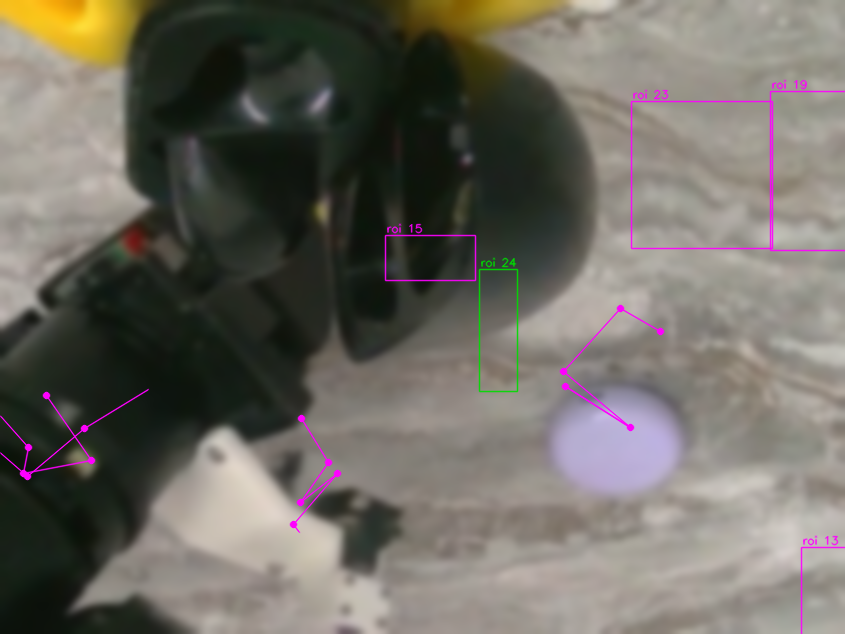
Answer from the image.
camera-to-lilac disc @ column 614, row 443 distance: 387 millimeters
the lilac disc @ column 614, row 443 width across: 49 millimeters
